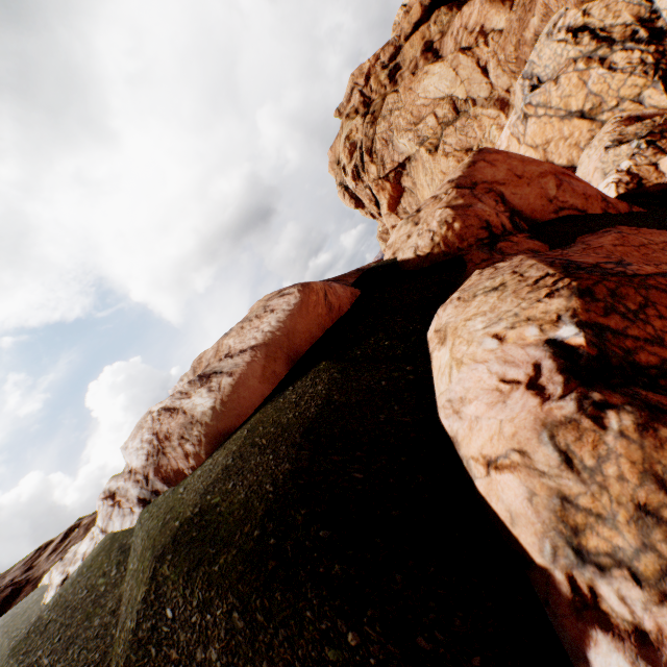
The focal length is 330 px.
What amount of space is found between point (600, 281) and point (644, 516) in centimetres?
203

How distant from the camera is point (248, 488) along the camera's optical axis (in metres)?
3.95

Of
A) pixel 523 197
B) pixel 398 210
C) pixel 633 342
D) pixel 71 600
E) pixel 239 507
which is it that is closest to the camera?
pixel 633 342

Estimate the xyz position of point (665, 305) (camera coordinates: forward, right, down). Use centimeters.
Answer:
(302, 301, -25)

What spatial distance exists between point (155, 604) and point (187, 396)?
3.66m

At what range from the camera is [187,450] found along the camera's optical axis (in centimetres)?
532

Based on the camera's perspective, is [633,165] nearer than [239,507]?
No

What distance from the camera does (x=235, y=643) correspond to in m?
2.73

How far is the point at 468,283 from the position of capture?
5176mm

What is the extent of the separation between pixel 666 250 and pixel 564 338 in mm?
5099

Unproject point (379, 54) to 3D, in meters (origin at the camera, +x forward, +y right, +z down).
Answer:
(38.56, 5.36, -32.24)

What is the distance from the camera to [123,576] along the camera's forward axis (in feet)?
13.6

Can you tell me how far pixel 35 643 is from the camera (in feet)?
12.9

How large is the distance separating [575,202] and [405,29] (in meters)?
41.0

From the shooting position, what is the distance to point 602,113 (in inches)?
781

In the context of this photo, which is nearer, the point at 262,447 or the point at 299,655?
the point at 299,655

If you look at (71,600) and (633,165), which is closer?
(71,600)

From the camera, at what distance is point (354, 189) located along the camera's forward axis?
42.9m

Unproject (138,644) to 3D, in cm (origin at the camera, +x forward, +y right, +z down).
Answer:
(312, -183, 291)

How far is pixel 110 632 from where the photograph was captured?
3547 mm

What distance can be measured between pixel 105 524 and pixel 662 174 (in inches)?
756

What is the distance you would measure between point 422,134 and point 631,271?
37.1 meters

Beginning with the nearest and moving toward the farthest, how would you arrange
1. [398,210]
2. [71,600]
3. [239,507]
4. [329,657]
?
[329,657]
[239,507]
[71,600]
[398,210]
